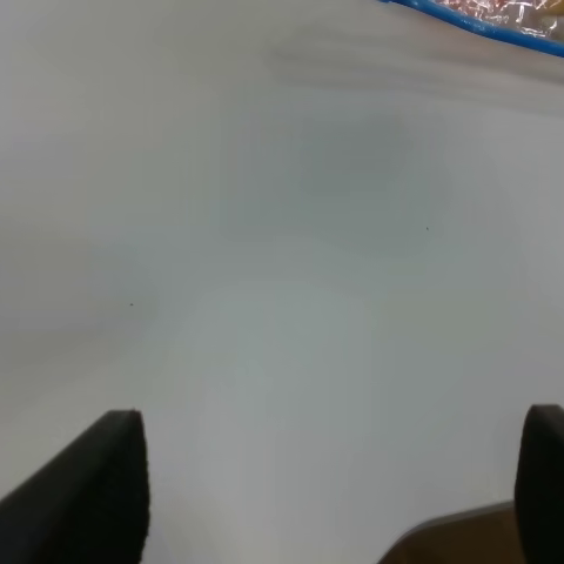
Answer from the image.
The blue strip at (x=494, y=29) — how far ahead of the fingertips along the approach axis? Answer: Around 428 mm forward.
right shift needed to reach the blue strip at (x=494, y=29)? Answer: Yep
